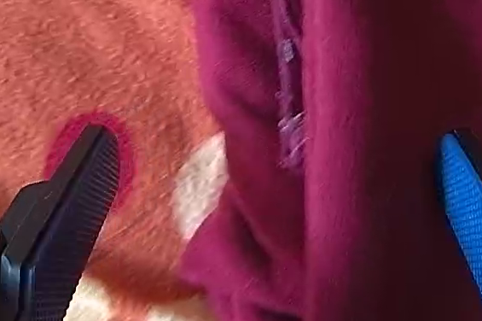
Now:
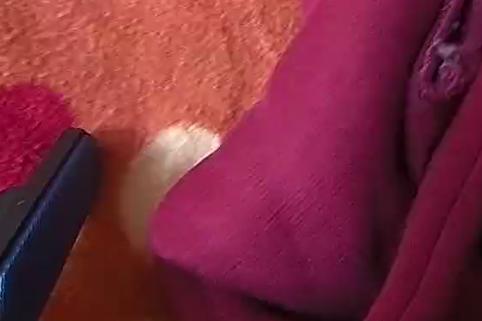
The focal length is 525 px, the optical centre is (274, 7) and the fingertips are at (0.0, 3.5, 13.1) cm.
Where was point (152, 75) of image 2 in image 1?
[194, 95]
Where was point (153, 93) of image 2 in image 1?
[196, 110]
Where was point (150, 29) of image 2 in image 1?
[188, 57]
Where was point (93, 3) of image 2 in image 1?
[139, 43]
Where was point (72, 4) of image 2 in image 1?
[122, 46]
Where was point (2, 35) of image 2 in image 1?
[68, 78]
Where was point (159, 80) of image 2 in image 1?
[200, 99]
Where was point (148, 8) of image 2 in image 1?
[185, 40]
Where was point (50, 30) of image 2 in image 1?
[106, 69]
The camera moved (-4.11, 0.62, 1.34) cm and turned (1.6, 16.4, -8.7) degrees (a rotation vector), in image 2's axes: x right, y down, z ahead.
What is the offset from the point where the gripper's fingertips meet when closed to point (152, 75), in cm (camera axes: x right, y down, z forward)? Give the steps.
In image 1: (194, 95)
Lens distortion: small
With the camera's turn undone = (194, 95) rotated by (-1.6, -16.4, 8.7) degrees = (13, 93)
Disparity in x = 13 - 152 = -139 px
Pixels from centre = 13 - 274 = -261 px
Depth = (focal length × move right - pixels from centre × move ahead) / disparity = (525 × (-4.11) - (-261) × 1.34) / (-139) = (-2157.75 - (-349.74)) / (-139) = -1808.01 / (-139) = 13.0 cm
Right of the camera = (x - centre x) × depth / focal length = (152 - 274) × 13.0 / 525 = -3.0 cm
Down from the camera = (y - centre y) × depth / focal length = (75 - 7) × 13.0 / 525 = 1.7 cm
From the fingertips = (right, down, depth) - fingertips = (-3.0, 1.7, 13.0) - (0.0, 3.5, 13.1) = (-3.0, -1.8, -0.1) cm
Between the fingers? maybe
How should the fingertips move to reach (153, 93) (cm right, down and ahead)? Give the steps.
In image 1: (196, 110)
Lens distortion: small
With the camera's turn undone = (196, 110) rotated by (-1.6, -16.4, 8.7) degrees = (12, 109)
Disparity in x = 12 - 153 = -141 px
Pixels from centre = 12 - 274 = -262 px
Depth = (focal length × move right - pixels from centre × move ahead) / disparity = (525 × (-4.11) - (-262) × 1.34) / (-141) = (-2157.75 - (-351.08)) / (-141) = -1806.67 / (-141) = 12.8 cm
Right of the camera = (x - centre x) × depth / focal length = (153 - 274) × 12.8 / 525 = -3.0 cm
Down from the camera = (y - centre y) × depth / focal length = (93 - 7) × 12.8 / 525 = 2.1 cm
From the fingertips = (right, down, depth) - fingertips = (-3.0, 2.1, 12.8) - (0.0, 3.5, 13.1) = (-3.0, -1.4, -0.3) cm
Between the fingers? maybe
